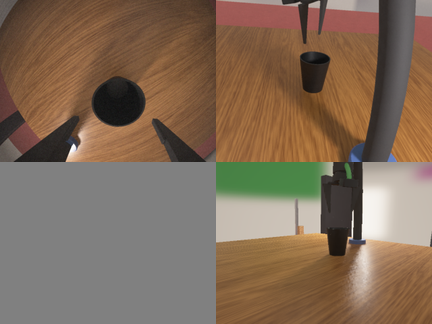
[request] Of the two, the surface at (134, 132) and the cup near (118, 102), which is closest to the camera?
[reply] The cup near (118, 102).
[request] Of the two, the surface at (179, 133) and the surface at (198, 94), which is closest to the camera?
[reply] The surface at (198, 94).
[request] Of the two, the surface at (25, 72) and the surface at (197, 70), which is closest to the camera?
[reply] The surface at (197, 70).
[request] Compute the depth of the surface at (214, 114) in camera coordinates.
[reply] 8.9 in.
